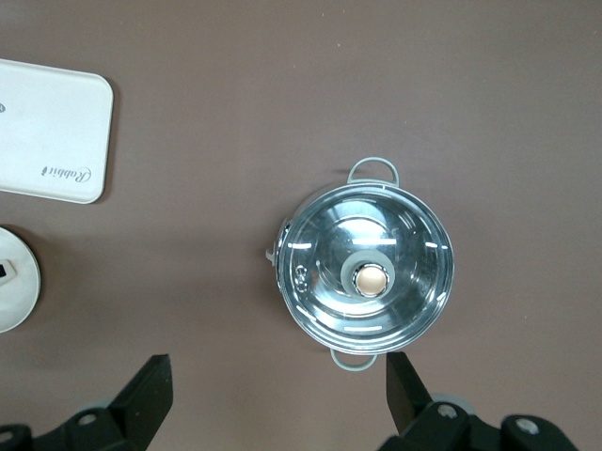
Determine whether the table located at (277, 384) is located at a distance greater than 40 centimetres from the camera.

Yes.

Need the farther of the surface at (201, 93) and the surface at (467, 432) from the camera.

The surface at (201, 93).

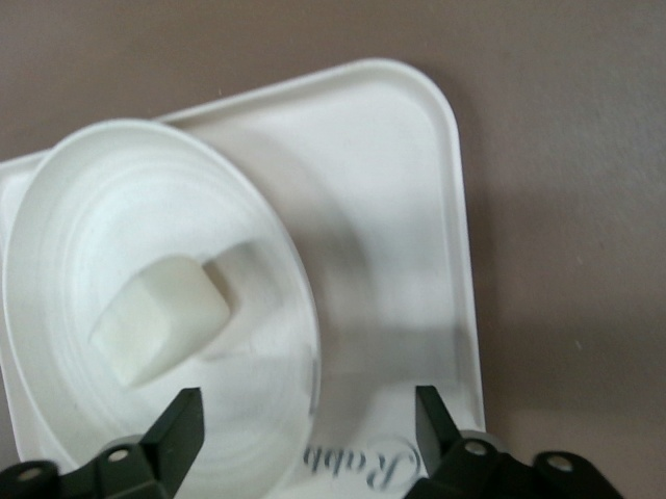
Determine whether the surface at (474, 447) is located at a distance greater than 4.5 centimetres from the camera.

Yes.

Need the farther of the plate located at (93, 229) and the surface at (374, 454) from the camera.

The plate located at (93, 229).

